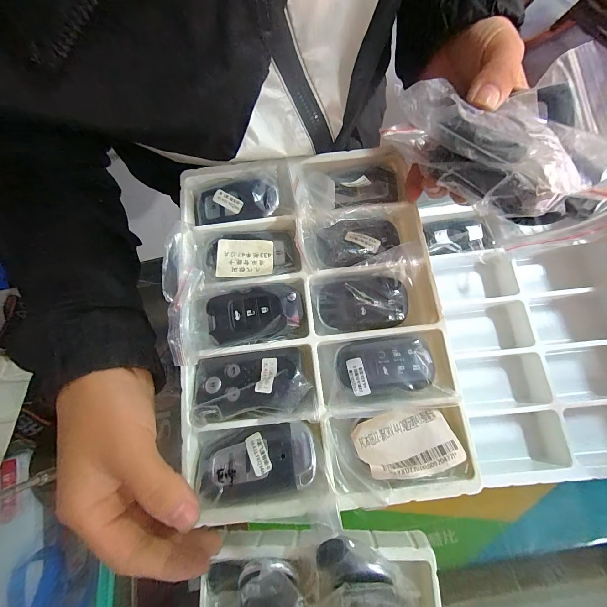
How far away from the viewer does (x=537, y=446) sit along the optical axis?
0.240 meters

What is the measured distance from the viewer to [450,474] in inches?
6.67

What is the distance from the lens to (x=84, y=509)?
141 millimetres

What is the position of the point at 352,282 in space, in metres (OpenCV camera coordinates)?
(0.034, -0.015, 0.198)

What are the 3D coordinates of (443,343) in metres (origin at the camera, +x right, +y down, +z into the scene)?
(0.089, 0.025, 0.183)

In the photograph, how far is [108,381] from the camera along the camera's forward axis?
0.154m

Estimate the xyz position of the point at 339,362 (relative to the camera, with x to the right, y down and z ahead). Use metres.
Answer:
(0.023, 0.039, 0.188)

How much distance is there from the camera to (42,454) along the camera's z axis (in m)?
0.249

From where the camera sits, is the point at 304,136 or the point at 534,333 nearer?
the point at 304,136

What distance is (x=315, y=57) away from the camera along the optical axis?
0.182 m

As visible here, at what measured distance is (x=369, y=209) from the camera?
209 mm

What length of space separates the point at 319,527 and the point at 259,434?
5.8 cm

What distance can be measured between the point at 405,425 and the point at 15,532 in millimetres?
316

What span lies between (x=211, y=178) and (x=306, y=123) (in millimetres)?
82

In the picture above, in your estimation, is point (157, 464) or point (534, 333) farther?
point (534, 333)

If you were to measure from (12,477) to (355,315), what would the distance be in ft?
1.019

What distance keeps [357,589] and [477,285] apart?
0.258 m

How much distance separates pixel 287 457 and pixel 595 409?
272 mm

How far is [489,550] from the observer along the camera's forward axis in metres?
0.462

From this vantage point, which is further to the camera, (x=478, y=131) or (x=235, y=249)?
(x=235, y=249)

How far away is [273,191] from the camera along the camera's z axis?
218 mm

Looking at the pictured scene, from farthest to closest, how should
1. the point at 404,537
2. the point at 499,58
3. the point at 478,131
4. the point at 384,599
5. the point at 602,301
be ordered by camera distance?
the point at 602,301 → the point at 404,537 → the point at 384,599 → the point at 499,58 → the point at 478,131

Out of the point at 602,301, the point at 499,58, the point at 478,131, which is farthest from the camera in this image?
the point at 602,301
